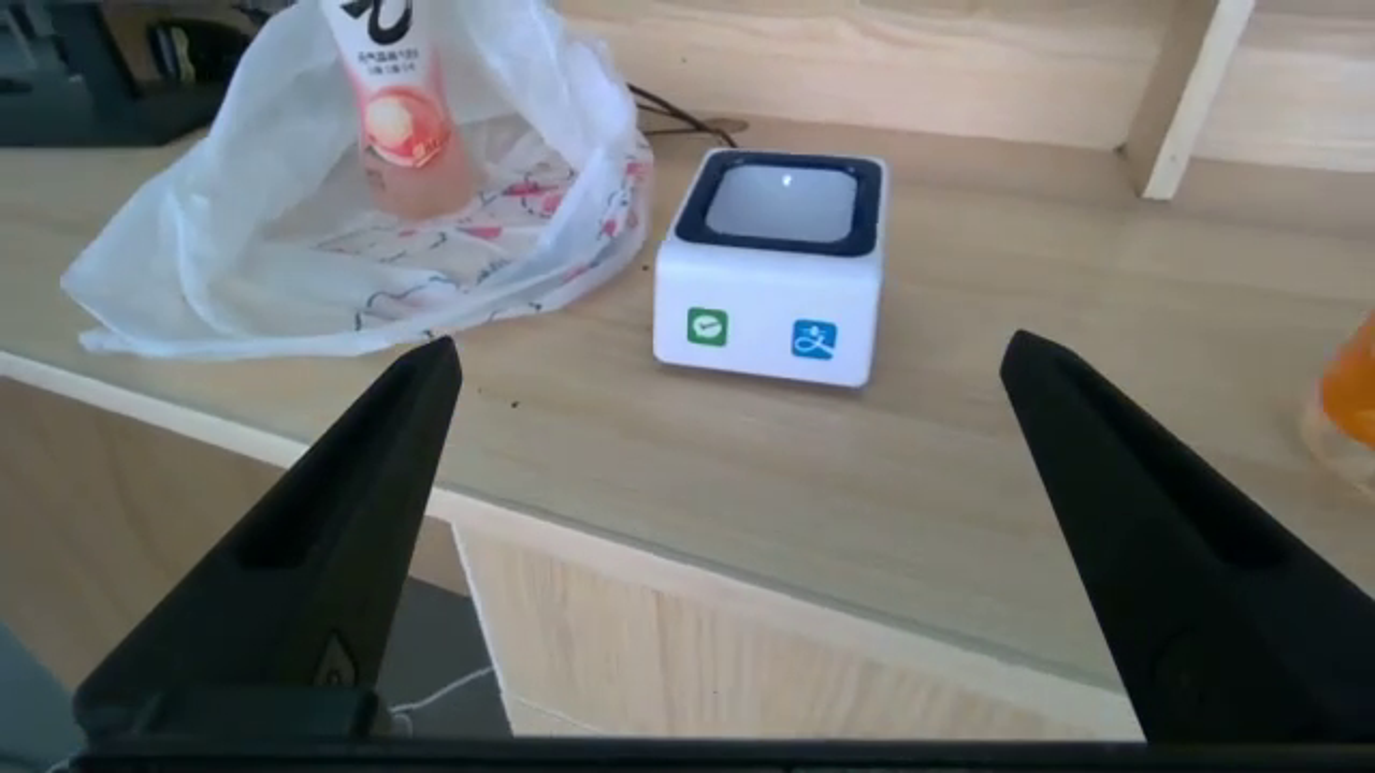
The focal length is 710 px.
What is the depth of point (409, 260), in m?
0.428
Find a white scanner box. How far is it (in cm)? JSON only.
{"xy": [770, 250], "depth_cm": 30.1}
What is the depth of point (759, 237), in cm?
31.0
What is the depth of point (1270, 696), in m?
0.067
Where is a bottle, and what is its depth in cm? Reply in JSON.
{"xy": [417, 168], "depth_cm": 46.3}
